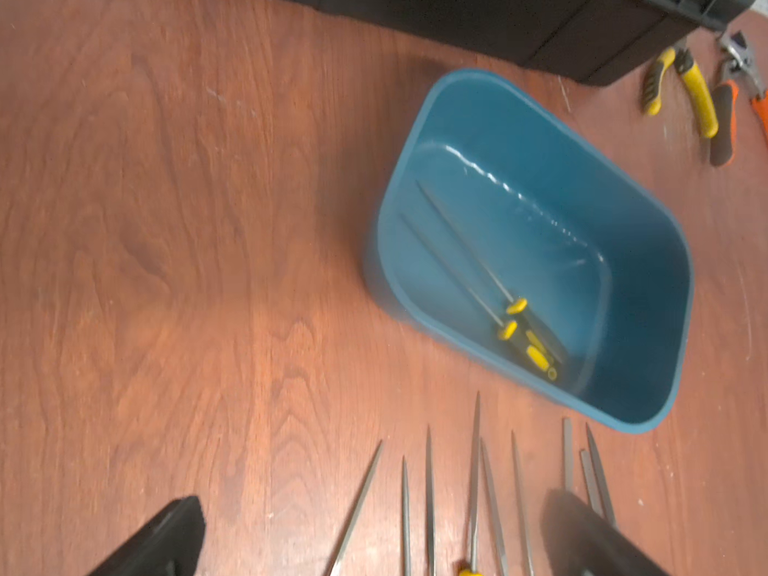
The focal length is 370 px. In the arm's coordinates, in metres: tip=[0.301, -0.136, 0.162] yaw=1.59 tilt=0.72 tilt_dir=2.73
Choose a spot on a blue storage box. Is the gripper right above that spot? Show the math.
Blue storage box: pixel (576, 237)
Spot straight below the gripper: (295, 419)
Offset right in the image: about 0.237 m
Offset up in the image: about 0.134 m
Image right, in the arm's axes = (cos(yaw), sin(yaw)) = (cos(1.59), sin(1.59)) = (-0.019, 1.000)
Image up, in the arm's axes = (-sin(yaw), cos(yaw)) = (-1.000, -0.019)
Move = offset right * image right + offset up * image up = 0.237 * (-0.019, 1.000) + 0.134 * (-1.000, -0.019) = (-0.139, 0.234) m
New position = tip + move = (0.301, -0.136) + (-0.139, 0.234) = (0.162, 0.098) m
Length of the move = sqrt((-0.139)^2 + 0.234^2) = 0.272 m
Lined up (within 0.02 m)? 0.272 >= 0.02, so no
